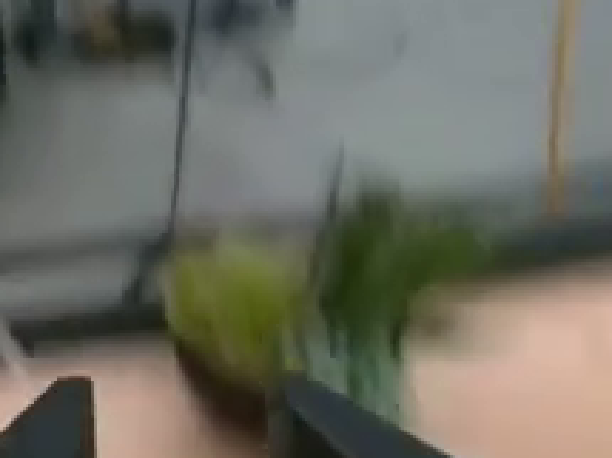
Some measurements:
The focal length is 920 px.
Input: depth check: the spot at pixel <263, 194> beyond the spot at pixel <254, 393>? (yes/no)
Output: yes
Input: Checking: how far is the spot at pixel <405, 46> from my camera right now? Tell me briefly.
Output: I'd estimate 2.81 meters.
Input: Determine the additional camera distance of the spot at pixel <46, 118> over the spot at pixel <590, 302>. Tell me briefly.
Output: 1.71 meters, approximately.
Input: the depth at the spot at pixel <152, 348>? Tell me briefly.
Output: Maybe 0.45 meters.
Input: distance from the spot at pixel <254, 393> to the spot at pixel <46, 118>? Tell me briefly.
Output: Close to 2.00 meters.
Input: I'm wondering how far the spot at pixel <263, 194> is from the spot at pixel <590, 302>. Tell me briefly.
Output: Looks like 1.61 meters.
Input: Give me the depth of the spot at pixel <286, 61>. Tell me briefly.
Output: About 2.64 meters.
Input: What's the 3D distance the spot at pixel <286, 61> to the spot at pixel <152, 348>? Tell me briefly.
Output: It's about 2.25 meters.
